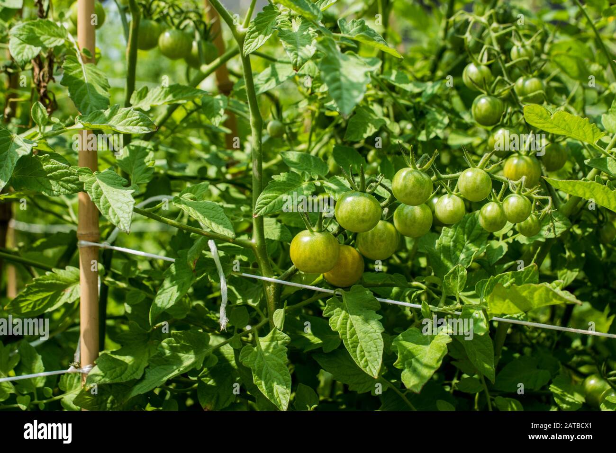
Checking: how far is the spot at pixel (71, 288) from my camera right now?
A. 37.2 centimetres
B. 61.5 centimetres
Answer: B.
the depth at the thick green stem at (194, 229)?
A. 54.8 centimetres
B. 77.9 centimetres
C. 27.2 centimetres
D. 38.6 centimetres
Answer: A.
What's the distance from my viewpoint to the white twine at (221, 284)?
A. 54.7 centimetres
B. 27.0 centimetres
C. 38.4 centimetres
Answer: A.
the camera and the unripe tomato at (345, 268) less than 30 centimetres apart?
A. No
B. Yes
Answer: A.
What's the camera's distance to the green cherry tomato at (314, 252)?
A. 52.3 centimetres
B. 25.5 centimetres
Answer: A.
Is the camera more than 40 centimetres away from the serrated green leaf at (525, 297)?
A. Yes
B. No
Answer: A.
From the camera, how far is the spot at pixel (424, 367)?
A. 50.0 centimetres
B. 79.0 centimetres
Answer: A.
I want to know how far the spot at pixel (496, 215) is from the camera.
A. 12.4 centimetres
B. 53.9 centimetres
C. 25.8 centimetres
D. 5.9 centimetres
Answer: B.
